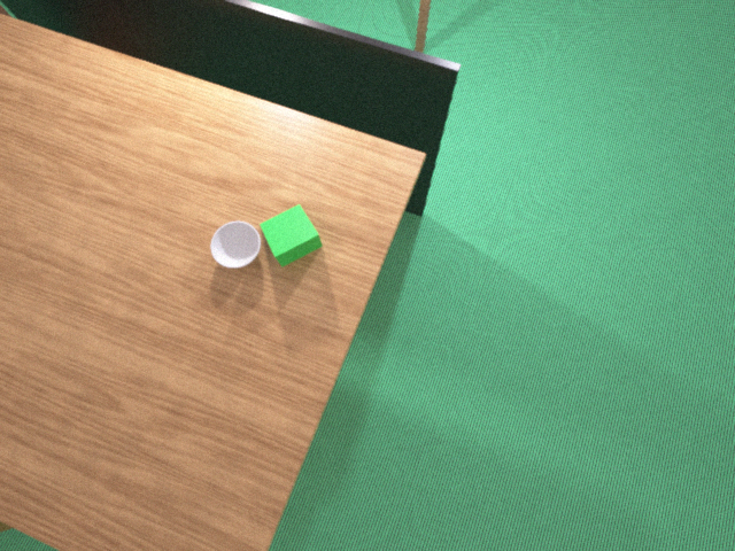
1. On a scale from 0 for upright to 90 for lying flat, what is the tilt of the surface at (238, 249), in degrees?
90
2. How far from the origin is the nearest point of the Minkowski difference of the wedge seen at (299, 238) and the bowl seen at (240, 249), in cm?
1.4
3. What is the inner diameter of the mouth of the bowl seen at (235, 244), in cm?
11.3
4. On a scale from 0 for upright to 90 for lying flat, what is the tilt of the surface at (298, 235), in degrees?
59
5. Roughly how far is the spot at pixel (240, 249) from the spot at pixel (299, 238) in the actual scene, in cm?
16.9
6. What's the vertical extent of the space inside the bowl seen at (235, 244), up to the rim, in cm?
3.7
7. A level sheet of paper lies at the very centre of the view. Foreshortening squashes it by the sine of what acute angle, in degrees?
74
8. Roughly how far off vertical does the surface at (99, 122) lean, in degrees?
90
